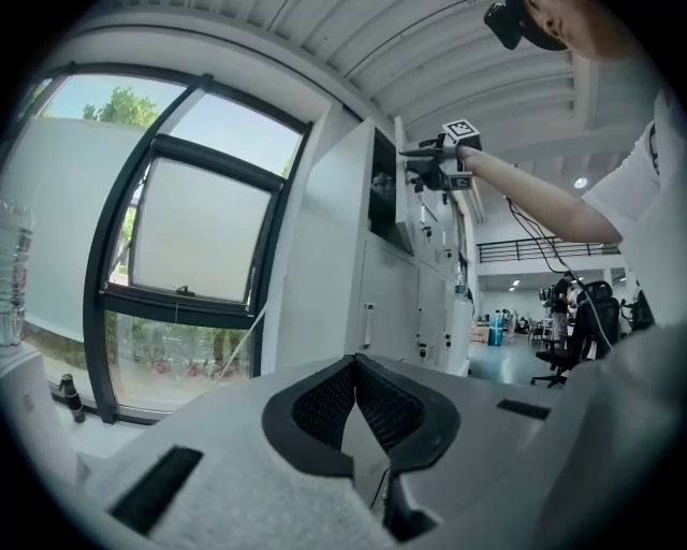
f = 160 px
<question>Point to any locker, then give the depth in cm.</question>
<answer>x=321, y=270, 45 cm</answer>
